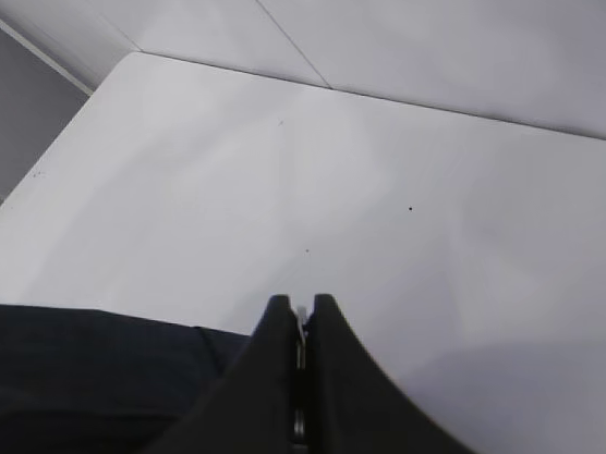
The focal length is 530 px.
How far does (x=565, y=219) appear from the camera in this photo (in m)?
0.244

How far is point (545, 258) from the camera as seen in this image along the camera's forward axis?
0.239 metres

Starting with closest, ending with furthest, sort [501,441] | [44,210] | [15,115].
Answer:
[501,441] < [44,210] < [15,115]

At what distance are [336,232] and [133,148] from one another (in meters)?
0.323

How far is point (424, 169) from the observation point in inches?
12.13

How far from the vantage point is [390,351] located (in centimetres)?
25.7

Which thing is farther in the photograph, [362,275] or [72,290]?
[72,290]

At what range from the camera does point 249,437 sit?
6.8 centimetres

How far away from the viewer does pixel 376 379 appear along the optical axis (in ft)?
0.273

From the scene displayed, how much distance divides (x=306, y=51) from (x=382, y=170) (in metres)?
0.105

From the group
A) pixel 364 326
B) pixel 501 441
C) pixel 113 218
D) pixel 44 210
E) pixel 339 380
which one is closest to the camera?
pixel 339 380

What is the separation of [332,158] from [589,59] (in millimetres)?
173

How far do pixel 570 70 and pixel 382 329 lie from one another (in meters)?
0.145

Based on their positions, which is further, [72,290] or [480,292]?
[72,290]

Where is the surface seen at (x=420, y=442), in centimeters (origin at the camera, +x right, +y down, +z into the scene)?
(1.4, 2.7, 6.7)

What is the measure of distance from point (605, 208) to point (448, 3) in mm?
113

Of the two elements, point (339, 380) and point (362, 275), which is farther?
point (362, 275)

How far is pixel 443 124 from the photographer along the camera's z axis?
1.041 ft

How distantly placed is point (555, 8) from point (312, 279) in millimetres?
182

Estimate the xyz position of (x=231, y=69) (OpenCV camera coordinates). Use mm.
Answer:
(-69, -153, 515)

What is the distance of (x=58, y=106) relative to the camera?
0.988 m

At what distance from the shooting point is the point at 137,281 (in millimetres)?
423

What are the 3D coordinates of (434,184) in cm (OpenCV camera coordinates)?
(7.3, -2.4, 29.7)
